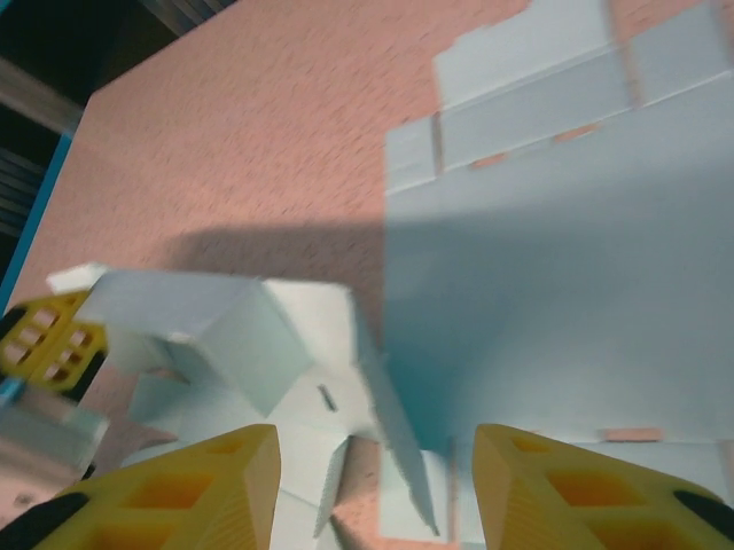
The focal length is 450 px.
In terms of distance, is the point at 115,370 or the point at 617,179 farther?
the point at 115,370

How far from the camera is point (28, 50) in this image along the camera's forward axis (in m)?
0.64

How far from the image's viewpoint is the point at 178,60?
0.55 meters

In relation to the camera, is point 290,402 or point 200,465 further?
point 290,402

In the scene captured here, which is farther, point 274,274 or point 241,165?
point 241,165

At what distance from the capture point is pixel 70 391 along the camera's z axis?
22.6 centimetres

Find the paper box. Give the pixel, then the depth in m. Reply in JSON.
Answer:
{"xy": [551, 264], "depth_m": 0.210}

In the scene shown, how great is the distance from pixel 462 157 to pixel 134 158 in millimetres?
429

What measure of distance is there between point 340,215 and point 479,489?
0.761ft

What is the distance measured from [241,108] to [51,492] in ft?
1.17

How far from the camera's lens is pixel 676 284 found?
0.588 feet

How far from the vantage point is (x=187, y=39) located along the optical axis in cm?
56.1

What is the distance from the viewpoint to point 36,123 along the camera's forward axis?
722 mm

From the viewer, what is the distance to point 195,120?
1.544 ft

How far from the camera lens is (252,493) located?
0.08 meters

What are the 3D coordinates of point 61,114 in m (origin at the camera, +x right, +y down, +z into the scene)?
(-0.506, -0.273, 0.731)

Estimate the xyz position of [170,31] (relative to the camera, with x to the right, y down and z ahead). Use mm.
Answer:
(-255, -319, 570)

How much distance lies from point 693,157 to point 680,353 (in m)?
0.09
